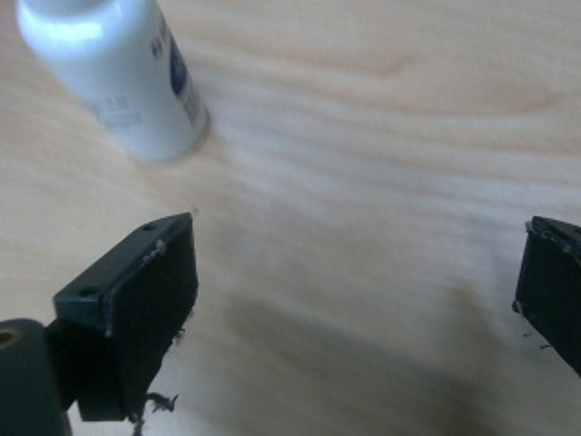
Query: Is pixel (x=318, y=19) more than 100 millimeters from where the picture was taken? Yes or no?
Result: Yes
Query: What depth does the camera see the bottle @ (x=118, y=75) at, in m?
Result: Close to 0.10 meters.
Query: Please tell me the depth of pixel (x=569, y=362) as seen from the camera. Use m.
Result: Somewhere near 0.07 meters.
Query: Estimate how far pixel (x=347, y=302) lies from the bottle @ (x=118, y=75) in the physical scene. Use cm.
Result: About 8 centimeters apart.
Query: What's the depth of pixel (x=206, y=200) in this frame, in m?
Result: 0.13 meters, roughly.
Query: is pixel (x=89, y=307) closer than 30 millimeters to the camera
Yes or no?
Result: No
